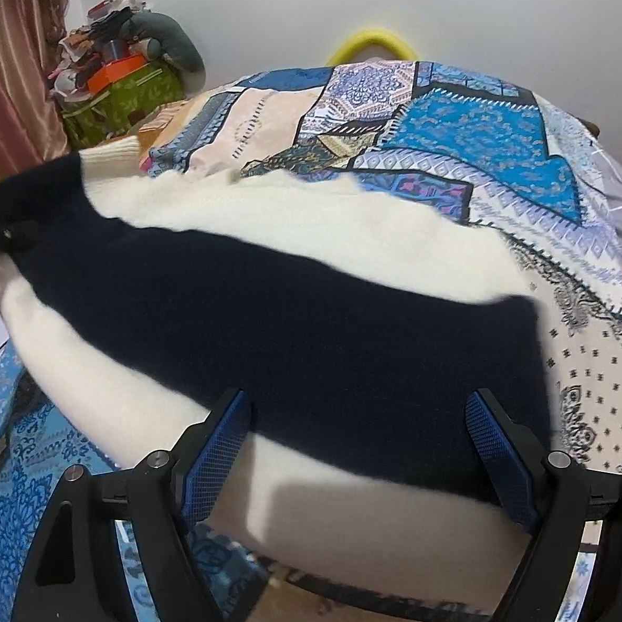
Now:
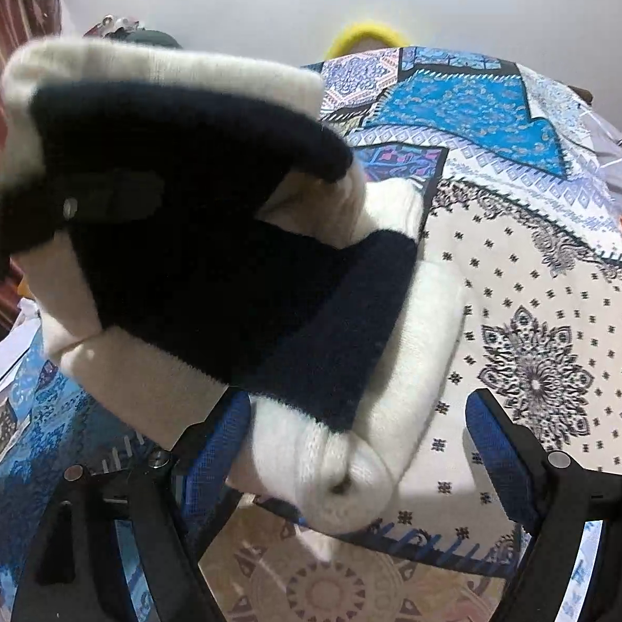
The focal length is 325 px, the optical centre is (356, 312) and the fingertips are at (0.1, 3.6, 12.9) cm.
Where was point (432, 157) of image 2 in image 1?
[457, 194]
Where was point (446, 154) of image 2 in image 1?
[471, 191]
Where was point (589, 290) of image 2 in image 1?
[600, 348]
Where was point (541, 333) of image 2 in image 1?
[554, 392]
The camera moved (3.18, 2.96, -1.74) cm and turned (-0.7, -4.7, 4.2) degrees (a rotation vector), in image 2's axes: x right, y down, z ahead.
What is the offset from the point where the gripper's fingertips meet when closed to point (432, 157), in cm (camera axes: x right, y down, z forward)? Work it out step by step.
Same point in image 1: (457, 194)
Lens distortion: large, but it mostly cancels out here
Without the rotation = (457, 194) rotated by (0.7, 4.7, -4.2) degrees = (478, 178)
Disparity in x = 478 - 432 = 46 px
Pixels from centre = 478 - 356 = 122 px
Depth = (focal length · move right - pixels from centre · move ahead) / disparity = (325 · 3.18 - 122 · (-1.74)) / 46 = (1033.5 - (-212.28)) / 46 = 1245.78 / 46 = 27.1 cm
Right of the camera ≈ 7.0 cm
Down from the camera ≈ -14.3 cm
From the fingertips = (right, down, depth) - fingertips = (7.0, -14.3, 27.1) - (0.1, 3.6, 12.9) = (6.9, -17.9, 14.2) cm
Would closing now pinch that exact spot? no
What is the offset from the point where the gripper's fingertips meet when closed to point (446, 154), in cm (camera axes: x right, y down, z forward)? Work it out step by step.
Same point in image 1: (471, 191)
Lens distortion: large, but it mostly cancels out here
Without the rotation = (471, 191) rotated by (0.7, 4.7, -4.2) degrees = (493, 173)
Disparity in x = 493 - 446 = 47 px
Pixels from centre = 493 - 356 = 137 px
Depth = (focal length · move right - pixels from centre · move ahead) / disparity = (325 · 3.18 - 137 · (-1.74)) / 47 = (1033.5 - (-238.38)) / 47 = 1271.88 / 47 = 27.1 cm
Right of the camera ≈ 8.4 cm
Down from the camera ≈ -14.9 cm
From the fingertips = (right, down, depth) - fingertips = (8.4, -14.9, 27.1) - (0.1, 3.6, 12.9) = (8.3, -18.5, 14.2) cm
Would closing now pinch that exact spot? no
